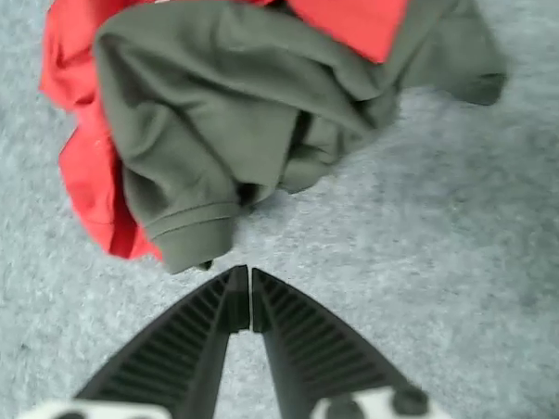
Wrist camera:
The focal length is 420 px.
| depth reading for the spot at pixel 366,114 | 8.6 inches |
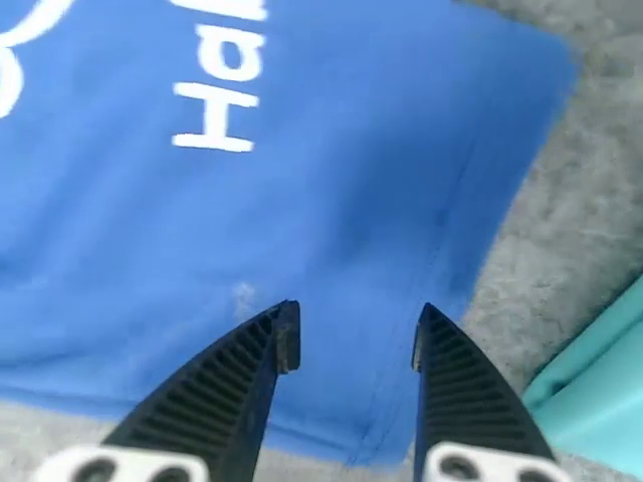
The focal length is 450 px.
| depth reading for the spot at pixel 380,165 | 5.4 inches |
